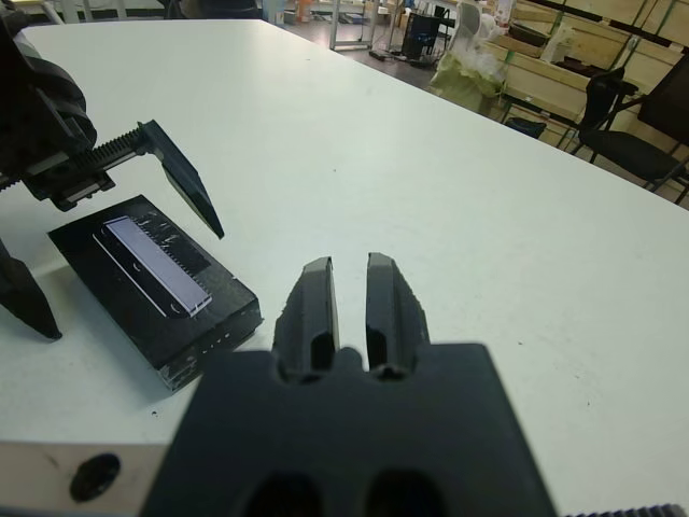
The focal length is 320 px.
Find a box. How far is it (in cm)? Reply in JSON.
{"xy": [178, 304], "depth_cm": 16.3}
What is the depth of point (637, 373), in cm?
21.1
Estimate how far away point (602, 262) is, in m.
0.30
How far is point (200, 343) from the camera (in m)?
0.15
